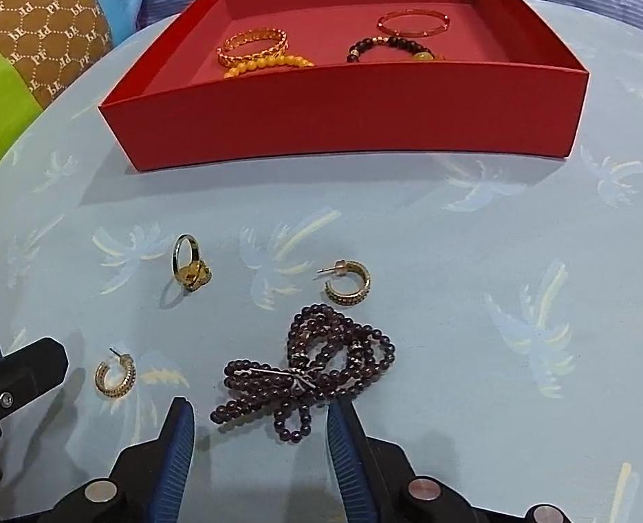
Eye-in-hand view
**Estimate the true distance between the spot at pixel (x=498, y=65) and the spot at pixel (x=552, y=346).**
Just about 114 millimetres.

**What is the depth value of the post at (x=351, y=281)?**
I'd say 165 millimetres.

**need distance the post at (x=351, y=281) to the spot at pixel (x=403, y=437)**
The distance is about 63 millimetres.

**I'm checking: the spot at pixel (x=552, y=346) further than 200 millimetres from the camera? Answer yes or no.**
No.

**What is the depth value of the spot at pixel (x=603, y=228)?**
Its depth is about 164 millimetres.

